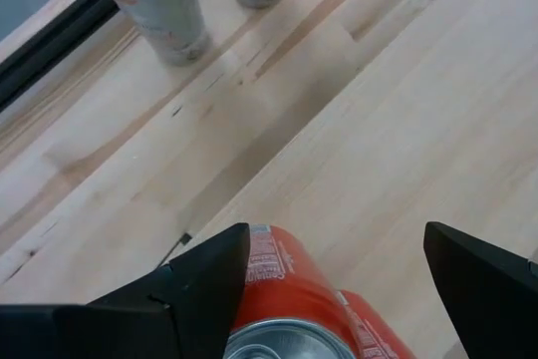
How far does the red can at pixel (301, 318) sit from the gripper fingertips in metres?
0.03 m
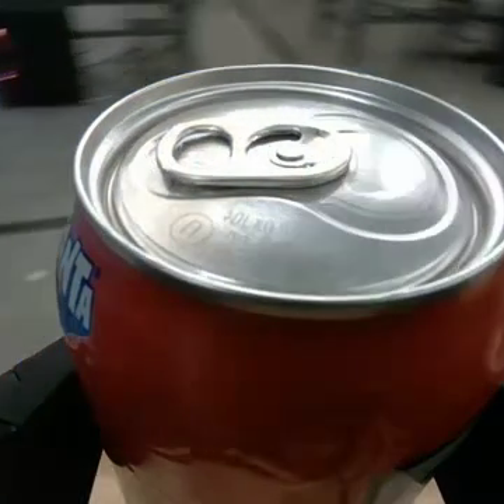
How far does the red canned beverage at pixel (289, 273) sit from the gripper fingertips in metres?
0.06 m
